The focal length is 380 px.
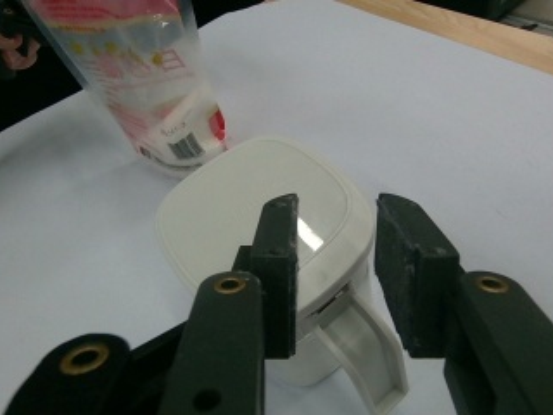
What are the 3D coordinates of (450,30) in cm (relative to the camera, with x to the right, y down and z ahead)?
(20.3, -20.7, 42.0)

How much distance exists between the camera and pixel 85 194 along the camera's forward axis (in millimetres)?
379

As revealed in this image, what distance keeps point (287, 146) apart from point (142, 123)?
17.5cm

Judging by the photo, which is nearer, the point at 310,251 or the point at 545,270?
the point at 310,251

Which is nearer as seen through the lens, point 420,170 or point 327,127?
point 420,170

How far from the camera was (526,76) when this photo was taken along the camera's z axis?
1.029ft

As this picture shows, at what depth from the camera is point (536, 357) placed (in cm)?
5.2

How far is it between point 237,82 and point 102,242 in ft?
0.744

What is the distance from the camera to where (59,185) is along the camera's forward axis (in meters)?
0.402

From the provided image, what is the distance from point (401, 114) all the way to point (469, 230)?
0.132 m

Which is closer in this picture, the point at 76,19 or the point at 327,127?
the point at 76,19

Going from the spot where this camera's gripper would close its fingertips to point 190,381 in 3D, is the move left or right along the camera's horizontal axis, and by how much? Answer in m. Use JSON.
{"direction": "left", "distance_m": 0.030}

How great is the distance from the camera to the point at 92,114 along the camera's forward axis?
479 mm

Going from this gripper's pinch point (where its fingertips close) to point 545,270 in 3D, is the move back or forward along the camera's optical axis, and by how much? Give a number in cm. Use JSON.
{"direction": "forward", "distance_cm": 9.8}

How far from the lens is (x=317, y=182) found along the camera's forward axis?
0.164 meters

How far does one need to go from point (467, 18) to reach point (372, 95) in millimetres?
200

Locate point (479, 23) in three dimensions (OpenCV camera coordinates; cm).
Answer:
(23.8, -21.6, 41.9)

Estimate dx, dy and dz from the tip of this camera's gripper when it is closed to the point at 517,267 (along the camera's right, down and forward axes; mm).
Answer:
(128, 28, 104)

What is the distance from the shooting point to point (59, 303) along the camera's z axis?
0.302 meters

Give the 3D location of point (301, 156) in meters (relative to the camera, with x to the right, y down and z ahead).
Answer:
(0.012, -0.024, 0.174)

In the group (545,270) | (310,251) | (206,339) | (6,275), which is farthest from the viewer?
(6,275)

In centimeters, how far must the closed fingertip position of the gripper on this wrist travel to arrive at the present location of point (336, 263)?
1.8

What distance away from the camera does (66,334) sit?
0.281 m

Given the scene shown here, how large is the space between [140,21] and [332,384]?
25.3 centimetres

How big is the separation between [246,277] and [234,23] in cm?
54.7

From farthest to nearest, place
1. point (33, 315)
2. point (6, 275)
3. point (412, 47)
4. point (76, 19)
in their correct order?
point (412, 47)
point (6, 275)
point (33, 315)
point (76, 19)

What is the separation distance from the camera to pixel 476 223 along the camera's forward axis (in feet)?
0.790
